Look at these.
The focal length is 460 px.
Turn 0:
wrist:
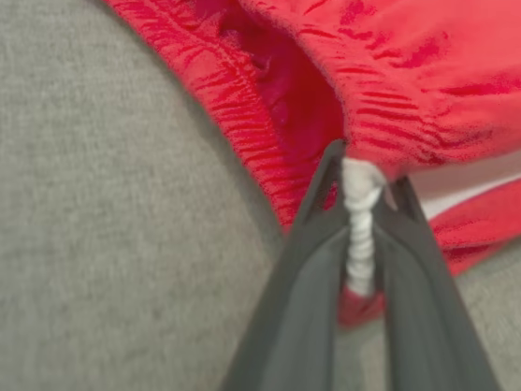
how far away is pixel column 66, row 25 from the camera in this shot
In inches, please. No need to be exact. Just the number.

6

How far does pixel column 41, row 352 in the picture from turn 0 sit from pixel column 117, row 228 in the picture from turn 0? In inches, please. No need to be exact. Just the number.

1

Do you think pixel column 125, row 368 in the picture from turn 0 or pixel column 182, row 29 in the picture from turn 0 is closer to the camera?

pixel column 125, row 368 in the picture from turn 0

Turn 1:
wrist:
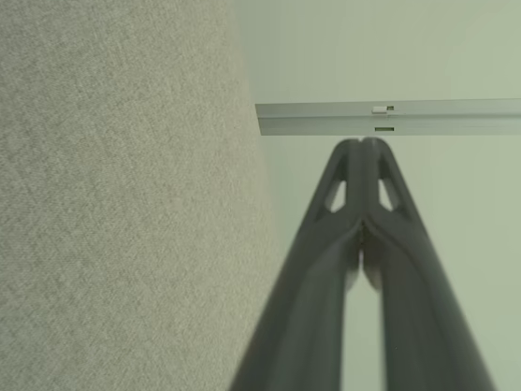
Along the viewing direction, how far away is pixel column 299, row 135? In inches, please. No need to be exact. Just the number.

32

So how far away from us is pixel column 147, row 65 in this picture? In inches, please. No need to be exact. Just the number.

10

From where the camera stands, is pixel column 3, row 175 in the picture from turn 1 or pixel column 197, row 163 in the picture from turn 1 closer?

pixel column 3, row 175 in the picture from turn 1

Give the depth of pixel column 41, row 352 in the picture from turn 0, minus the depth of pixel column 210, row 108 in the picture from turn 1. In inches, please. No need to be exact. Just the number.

-9

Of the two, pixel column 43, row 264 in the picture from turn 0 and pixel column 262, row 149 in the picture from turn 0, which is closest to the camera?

pixel column 43, row 264 in the picture from turn 0

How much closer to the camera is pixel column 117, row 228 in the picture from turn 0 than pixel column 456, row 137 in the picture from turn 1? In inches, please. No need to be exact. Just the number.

24

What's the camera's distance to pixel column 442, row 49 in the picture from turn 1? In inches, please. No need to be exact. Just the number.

25

